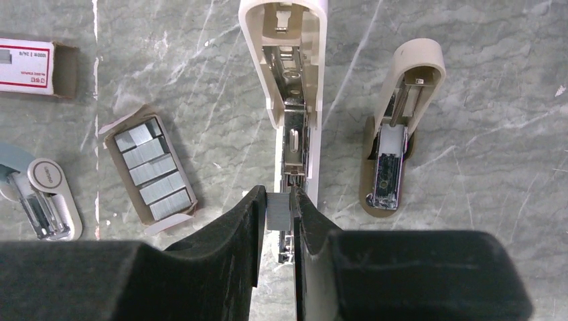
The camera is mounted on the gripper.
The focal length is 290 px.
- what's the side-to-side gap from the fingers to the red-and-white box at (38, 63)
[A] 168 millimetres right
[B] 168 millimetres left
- B
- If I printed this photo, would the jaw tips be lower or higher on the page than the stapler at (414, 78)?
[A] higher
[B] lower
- B
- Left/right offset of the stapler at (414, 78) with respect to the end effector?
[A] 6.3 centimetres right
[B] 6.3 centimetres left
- A
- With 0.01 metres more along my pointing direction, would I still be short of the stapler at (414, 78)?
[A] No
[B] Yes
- B
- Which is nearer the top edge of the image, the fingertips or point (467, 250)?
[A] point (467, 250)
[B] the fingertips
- B
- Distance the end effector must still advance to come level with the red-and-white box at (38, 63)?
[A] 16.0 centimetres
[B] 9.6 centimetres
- B
